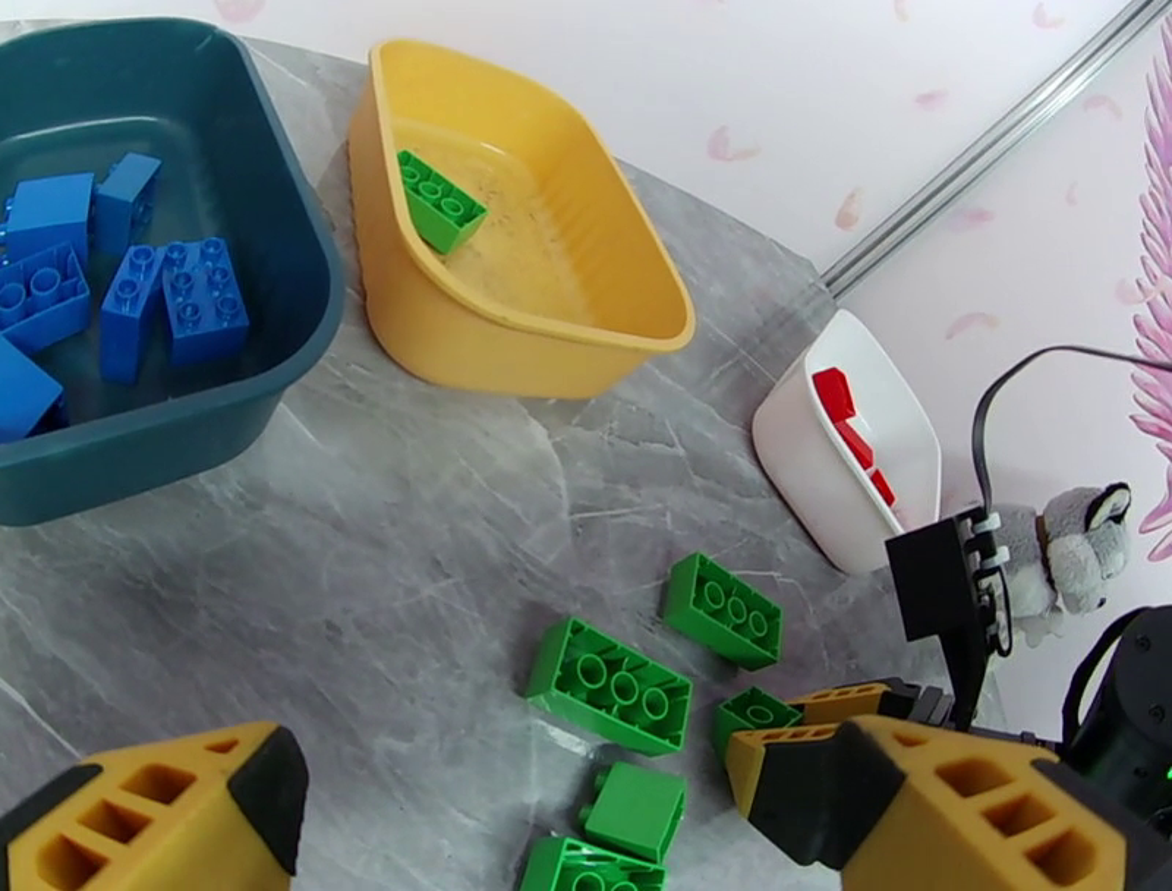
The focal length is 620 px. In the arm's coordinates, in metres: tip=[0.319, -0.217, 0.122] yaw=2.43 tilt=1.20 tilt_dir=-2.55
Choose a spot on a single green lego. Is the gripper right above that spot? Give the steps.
Single green lego: pixel (440, 201)
Going straight down, the gripper lands at: (369, 790)
Offset right in the image ≈ -0.023 m, ignoring height (the point only appears right of the landing spot because of the viewpoint)
Offset up in the image ≈ 0.281 m
Image right, in the arm's axes = (cos(yaw), sin(yaw)) = (cos(2.43), sin(2.43)) = (-0.757, 0.653)
Image up, in the arm's axes = (-sin(yaw), cos(yaw)) = (-0.653, -0.757)
Move = offset right × image right + offset up × image up = -0.023 × (-0.757, 0.653) + 0.281 × (-0.653, -0.757) = (-0.166, -0.228) m
Goal = tip + move = (0.319, -0.217) + (-0.166, -0.228) = (0.153, -0.445) m
Distance to move = √((-0.166)² + (-0.228)²) = 0.282 m
Lined up (within 0.02 m)? 0.282 ≥ 0.02, so no
